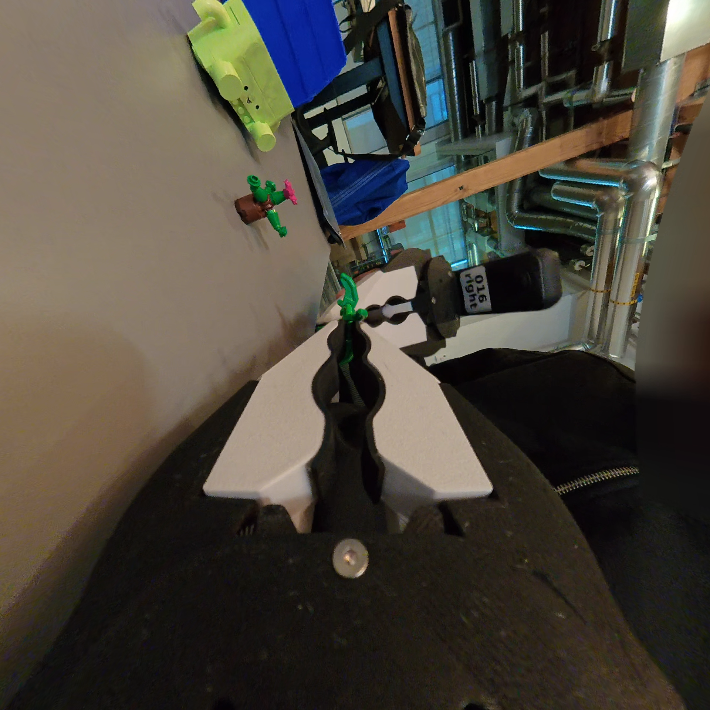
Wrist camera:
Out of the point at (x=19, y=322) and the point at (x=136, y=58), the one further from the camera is the point at (x=136, y=58).
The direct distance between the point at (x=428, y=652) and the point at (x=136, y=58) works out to 226 millimeters.
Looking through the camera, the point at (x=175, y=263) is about 121 millimeters away.
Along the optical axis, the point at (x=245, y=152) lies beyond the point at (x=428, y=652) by 198 millimeters.
